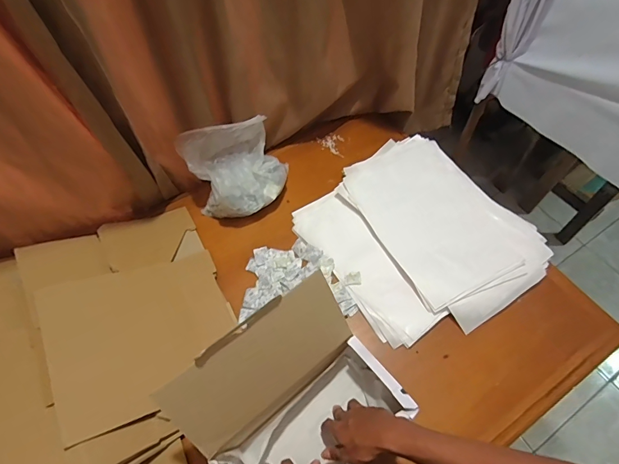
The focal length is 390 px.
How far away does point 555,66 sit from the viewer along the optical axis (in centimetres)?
97.9

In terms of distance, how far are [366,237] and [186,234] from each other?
0.40 meters

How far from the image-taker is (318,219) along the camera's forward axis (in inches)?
33.33

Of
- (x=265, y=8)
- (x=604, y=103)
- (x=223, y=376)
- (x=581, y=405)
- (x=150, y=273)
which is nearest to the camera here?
(x=223, y=376)

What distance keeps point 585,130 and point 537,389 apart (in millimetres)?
638

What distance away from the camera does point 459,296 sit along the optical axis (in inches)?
28.77

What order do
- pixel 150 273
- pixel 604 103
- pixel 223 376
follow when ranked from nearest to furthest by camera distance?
pixel 223 376, pixel 150 273, pixel 604 103

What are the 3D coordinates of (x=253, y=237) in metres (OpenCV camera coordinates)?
(-0.124, 0.013, 0.846)

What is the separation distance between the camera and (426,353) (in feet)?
2.32

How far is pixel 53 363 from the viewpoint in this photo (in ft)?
2.02

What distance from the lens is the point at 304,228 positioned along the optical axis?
842mm

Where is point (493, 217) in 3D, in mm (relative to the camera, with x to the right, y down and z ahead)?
(395, -32, 827)

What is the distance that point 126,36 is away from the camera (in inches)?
23.74

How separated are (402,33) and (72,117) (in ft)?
2.06

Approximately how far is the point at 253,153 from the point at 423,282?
473 mm

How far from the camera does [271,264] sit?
2.623 feet

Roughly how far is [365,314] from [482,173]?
4.244 ft

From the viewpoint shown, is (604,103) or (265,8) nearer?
(265,8)

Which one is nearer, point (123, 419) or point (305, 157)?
point (123, 419)

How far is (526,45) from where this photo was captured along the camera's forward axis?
0.94 metres

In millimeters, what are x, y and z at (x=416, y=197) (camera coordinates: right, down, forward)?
(239, -77, 859)

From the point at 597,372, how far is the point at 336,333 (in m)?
1.27

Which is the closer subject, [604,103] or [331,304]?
[331,304]
